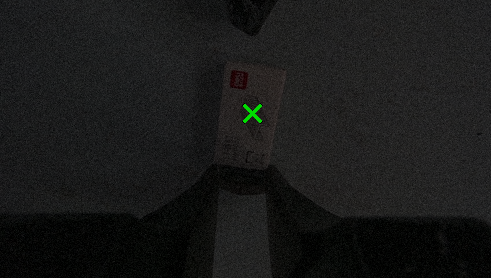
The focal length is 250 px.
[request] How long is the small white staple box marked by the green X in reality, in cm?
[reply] 5.4 cm
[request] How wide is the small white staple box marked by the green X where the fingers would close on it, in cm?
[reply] 2.9 cm
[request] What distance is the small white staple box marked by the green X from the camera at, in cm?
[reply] 12.6 cm
